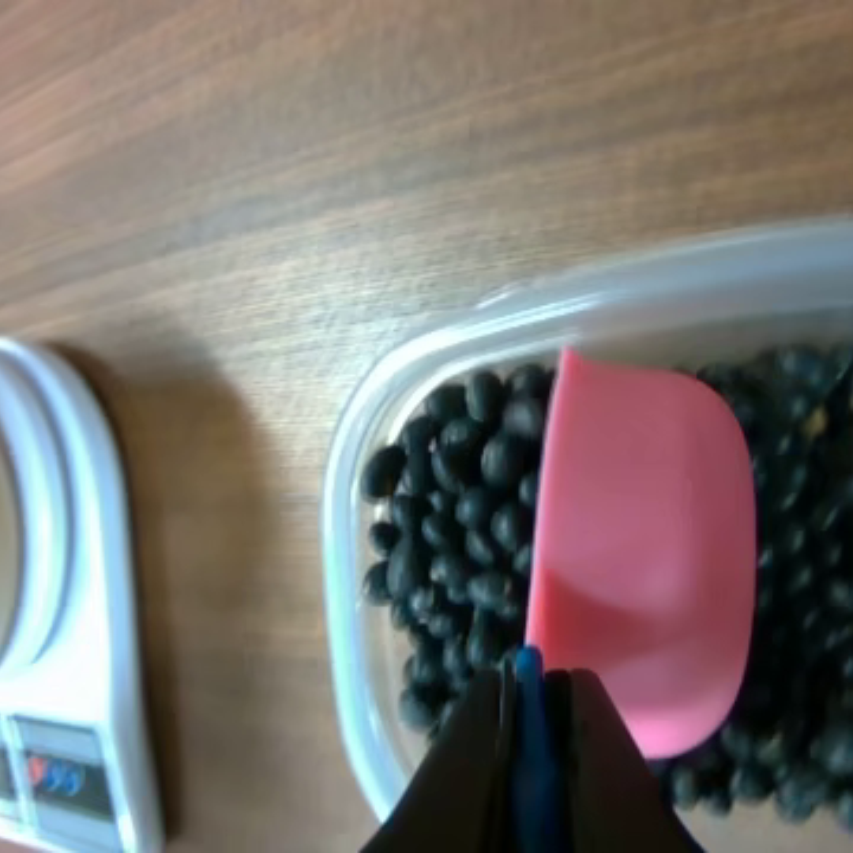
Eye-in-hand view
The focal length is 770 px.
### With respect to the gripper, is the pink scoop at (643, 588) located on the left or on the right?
Right.

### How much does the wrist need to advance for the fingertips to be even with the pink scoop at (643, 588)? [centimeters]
2.7 cm.

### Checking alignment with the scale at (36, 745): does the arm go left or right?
Left.

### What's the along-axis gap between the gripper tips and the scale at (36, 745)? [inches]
6.4 in.

